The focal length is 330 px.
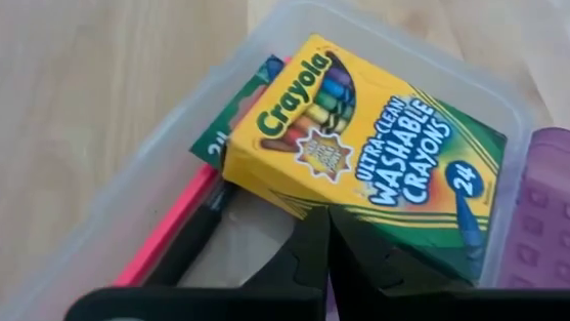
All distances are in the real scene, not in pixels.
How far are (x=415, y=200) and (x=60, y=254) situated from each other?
0.139 metres

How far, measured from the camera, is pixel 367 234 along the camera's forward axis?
3.23 inches

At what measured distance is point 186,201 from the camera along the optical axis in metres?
0.138

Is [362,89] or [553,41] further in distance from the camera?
[553,41]

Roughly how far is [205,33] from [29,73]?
0.299ft

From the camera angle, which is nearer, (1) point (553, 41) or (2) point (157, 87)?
(2) point (157, 87)

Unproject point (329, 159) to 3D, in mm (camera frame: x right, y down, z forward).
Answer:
(16, 0, 119)

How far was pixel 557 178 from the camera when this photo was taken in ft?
0.527

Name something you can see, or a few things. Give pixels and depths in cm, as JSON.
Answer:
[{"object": "pink pencil", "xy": [169, 231], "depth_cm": 13.3}, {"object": "black pen", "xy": [194, 244], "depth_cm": 13.1}]

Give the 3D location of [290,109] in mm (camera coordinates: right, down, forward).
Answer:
(2, -19, 127)

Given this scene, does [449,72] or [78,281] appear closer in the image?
[78,281]

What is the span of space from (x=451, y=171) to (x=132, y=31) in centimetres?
18.0

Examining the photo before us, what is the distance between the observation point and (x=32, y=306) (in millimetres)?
125

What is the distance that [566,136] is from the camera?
0.500 feet

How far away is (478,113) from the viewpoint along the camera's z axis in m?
0.196

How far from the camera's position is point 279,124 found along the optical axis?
0.123m

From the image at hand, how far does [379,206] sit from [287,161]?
35 mm

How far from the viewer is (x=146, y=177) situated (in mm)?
152
